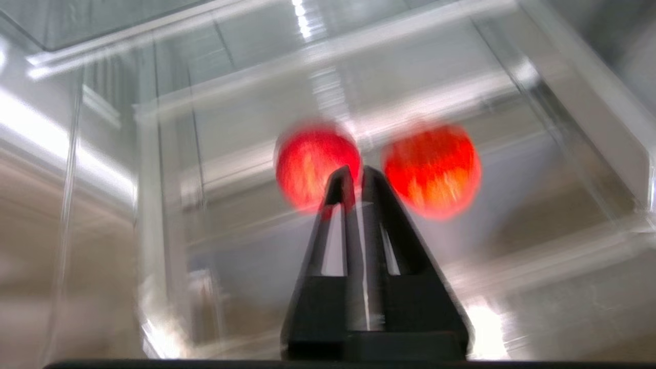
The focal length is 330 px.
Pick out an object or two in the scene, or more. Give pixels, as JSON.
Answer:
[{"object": "orange-red fruit", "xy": [435, 168]}, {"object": "red fruit", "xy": [309, 161]}]

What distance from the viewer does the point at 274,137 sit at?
40.3 cm
